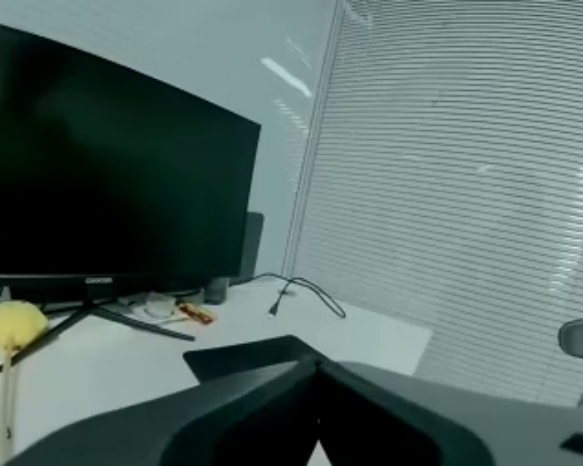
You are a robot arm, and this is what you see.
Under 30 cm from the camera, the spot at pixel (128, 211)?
No.
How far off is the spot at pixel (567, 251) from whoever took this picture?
Approx. 54.6 cm.
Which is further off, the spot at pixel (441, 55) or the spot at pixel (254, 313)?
The spot at pixel (441, 55).
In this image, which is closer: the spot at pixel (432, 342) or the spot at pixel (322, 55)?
The spot at pixel (432, 342).
